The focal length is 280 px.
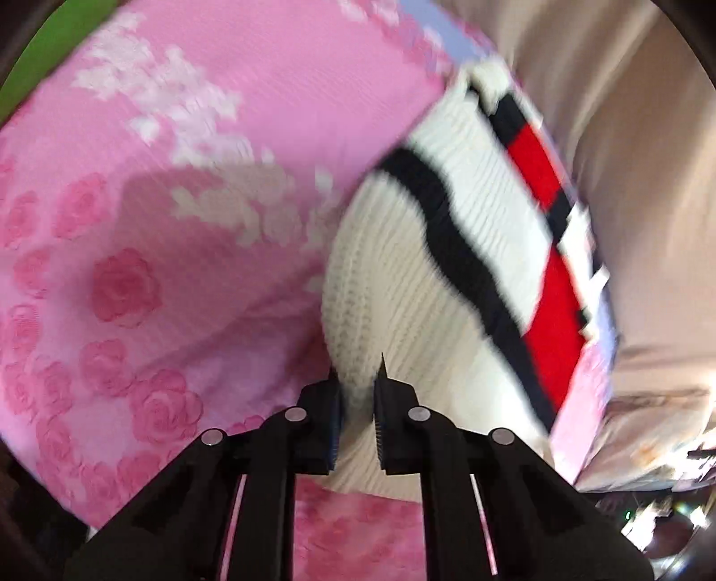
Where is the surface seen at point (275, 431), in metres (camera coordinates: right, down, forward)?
(-0.022, 0.039, 0.067)

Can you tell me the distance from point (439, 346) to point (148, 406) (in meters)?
0.153

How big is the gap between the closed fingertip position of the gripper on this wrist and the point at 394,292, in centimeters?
4.0

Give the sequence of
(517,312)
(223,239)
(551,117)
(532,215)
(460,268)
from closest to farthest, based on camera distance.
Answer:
(223,239)
(460,268)
(517,312)
(532,215)
(551,117)

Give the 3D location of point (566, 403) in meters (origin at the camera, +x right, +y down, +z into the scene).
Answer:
(0.339, 0.179, 0.317)

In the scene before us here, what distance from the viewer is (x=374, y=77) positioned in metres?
0.150

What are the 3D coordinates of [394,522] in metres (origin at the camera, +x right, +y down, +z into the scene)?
(0.026, 0.153, 0.132)

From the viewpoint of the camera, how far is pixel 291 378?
118mm

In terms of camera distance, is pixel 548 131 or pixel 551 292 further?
pixel 548 131

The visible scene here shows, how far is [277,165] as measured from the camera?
0.369 feet

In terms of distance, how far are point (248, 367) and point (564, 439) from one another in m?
0.522

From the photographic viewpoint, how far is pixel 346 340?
10.5cm

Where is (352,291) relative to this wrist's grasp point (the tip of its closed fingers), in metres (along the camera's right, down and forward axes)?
(-0.001, -0.035, -0.019)

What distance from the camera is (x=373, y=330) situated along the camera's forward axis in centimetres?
10.9

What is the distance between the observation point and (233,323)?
0.105 meters

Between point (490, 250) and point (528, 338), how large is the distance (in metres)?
0.106

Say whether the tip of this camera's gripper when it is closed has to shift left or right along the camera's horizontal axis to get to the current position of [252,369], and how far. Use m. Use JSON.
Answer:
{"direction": "left", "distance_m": 0.044}

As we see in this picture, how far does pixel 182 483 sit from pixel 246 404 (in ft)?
0.197

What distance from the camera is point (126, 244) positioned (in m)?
0.080

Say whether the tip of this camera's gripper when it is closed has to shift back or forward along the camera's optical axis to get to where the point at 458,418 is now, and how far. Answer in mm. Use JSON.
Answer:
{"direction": "forward", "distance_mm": 32}

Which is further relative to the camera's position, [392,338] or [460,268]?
[460,268]

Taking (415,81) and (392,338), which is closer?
(392,338)

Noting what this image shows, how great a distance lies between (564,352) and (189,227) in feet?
1.374

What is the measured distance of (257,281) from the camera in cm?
10.8

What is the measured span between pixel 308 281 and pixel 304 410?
5.9 cm

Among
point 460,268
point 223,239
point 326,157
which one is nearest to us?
point 223,239

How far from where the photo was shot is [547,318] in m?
0.256
